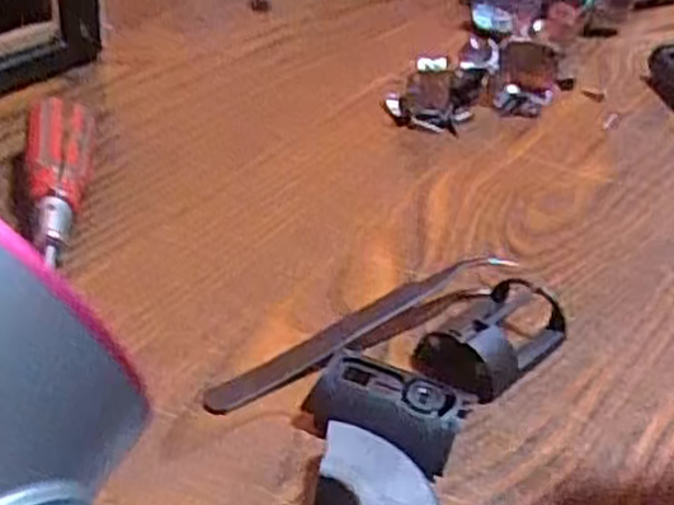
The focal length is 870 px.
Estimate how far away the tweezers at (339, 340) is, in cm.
27.7
